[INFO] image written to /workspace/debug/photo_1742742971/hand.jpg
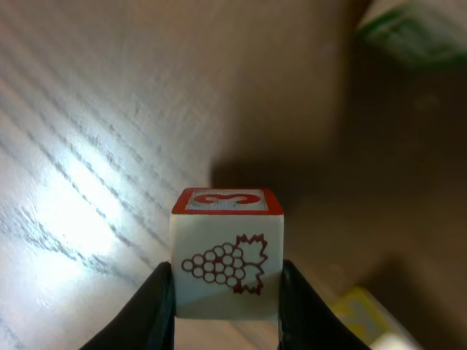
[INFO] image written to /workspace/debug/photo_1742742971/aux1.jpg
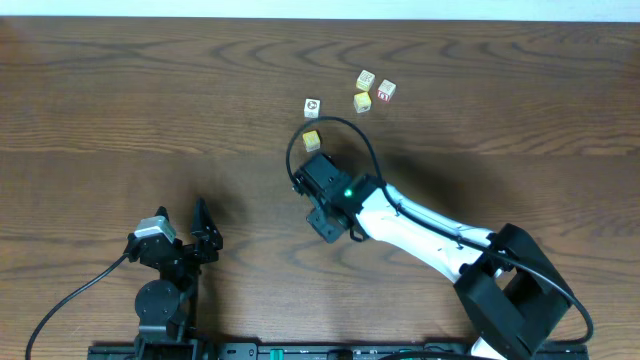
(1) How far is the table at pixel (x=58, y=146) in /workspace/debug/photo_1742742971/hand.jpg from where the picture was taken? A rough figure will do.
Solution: approximately 4 inches
